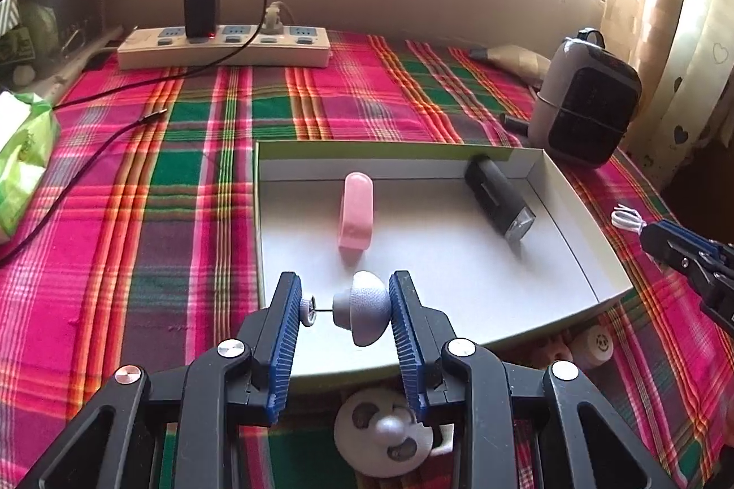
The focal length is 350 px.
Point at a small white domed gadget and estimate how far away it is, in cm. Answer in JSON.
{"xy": [360, 307], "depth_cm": 10.5}
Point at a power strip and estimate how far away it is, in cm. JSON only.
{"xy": [301, 44], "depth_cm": 36.7}
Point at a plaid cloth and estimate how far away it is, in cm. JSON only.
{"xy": [140, 271], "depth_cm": 17.5}
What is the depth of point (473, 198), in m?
0.261
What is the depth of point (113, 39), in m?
0.405
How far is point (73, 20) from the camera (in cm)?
33.1
